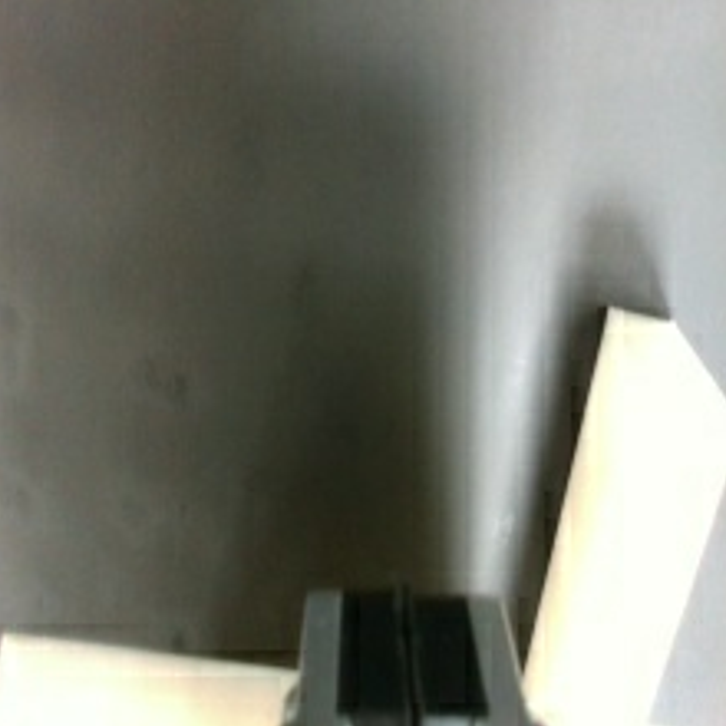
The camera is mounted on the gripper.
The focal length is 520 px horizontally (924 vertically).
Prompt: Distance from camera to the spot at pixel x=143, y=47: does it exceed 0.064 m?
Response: Yep.

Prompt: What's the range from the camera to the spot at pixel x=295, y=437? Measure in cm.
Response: About 15.8 cm.

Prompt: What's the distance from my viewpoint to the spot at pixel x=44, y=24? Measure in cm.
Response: About 12.5 cm.

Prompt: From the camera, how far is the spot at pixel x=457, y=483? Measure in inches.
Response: About 6.5 in.

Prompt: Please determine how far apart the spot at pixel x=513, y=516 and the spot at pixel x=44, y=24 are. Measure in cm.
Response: About 15.2 cm.

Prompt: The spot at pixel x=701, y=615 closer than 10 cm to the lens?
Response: Nope.

